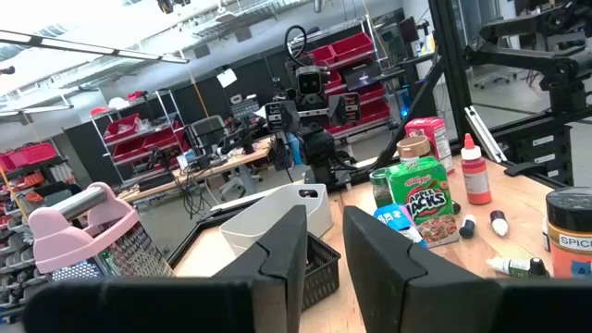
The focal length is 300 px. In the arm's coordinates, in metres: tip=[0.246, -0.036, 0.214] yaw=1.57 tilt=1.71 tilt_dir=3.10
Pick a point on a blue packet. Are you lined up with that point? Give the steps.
Blue packet: pixel (391, 214)
Going straight down, the gripper lands: below the picture
Gap right in the picture ≈ 0.061 m
Gap up in the picture ≈ 0.178 m
Picture right, in the arm's axes = (cos(yaw), sin(yaw)) = (cos(1.57), sin(1.57)) = (0.001, 1.000)
Picture up, in the arm's axes = (-sin(yaw), cos(yaw)) = (-1.000, 0.001)
Move = gap right × picture right + gap up × picture up = 0.061 × (0.001, 1.000) + 0.178 × (-1.000, 0.001) = (-0.178, 0.061) m
Target = tip + move = (0.246, -0.036) + (-0.178, 0.061) = (0.068, 0.025) m
Distance to move = √((-0.178)² + 0.061²) = 0.188 m
Lined up (within 0.02 m)? 0.188 ≥ 0.02, so no
